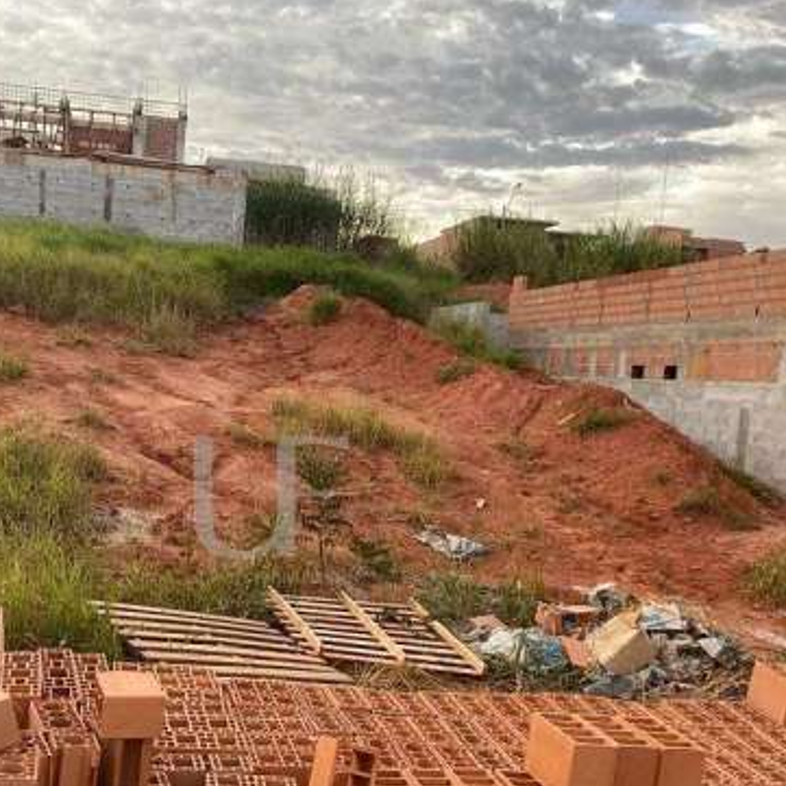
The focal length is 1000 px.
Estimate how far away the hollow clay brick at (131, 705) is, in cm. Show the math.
Edge pixels: (130, 669), (130, 740)
Actual size ≈ 20.9 cm
Size in the image = 740 - 669 = 71 px
Depth = focal length · actual size / size in the image = 1000 · 20.9 / 71 = 294.4 cm
